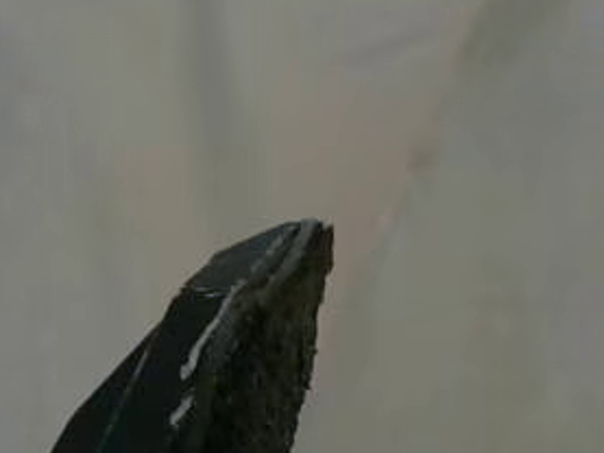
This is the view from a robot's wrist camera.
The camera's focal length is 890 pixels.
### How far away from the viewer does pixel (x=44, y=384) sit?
10.0in.

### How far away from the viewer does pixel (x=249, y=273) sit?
3.9in.

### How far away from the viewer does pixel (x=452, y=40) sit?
11.4in.

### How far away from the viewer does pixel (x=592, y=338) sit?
5.0in.

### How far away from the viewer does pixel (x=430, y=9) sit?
11.8in.

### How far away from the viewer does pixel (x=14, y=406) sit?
10.0in.

